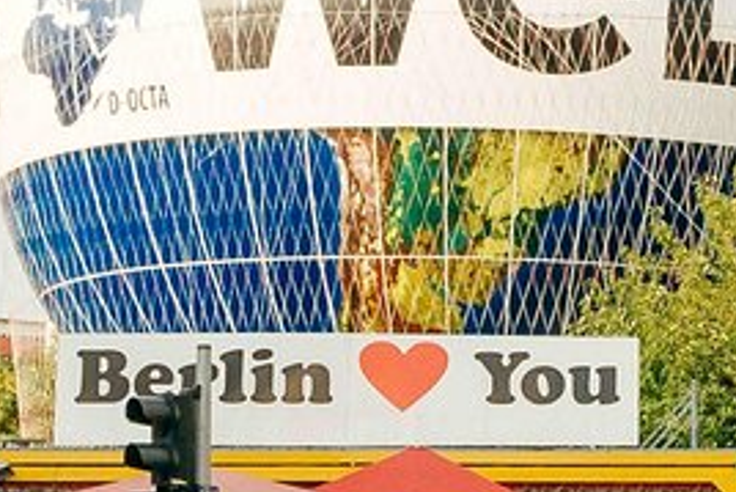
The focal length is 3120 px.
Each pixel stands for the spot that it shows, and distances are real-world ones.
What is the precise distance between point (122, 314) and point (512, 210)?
8642 mm

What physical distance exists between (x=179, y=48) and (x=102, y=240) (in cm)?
469

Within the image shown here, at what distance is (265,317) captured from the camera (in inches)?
2359

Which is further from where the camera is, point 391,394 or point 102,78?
point 102,78

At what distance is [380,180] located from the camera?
5917 centimetres

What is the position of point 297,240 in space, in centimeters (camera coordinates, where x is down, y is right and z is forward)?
(-10, -134, 5961)

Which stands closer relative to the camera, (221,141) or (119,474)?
(119,474)

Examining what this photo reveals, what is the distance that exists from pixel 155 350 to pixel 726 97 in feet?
83.9

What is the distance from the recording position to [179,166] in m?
60.7

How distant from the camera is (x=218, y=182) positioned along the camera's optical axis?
60.3 meters

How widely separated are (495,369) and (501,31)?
21.8 metres

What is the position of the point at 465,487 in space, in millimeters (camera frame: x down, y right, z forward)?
(2331, 941, 30037)

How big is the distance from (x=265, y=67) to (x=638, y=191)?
24.8 ft

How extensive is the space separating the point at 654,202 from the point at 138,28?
10670mm

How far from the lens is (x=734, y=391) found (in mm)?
53951

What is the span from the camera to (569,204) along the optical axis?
59892 millimetres

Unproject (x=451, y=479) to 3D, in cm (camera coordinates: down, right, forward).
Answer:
(226, 81, 3018)

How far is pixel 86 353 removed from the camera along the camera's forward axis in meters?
37.4

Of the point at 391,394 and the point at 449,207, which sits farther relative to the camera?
the point at 449,207

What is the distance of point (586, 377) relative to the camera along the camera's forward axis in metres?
37.3

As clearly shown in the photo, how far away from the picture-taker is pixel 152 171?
6131cm
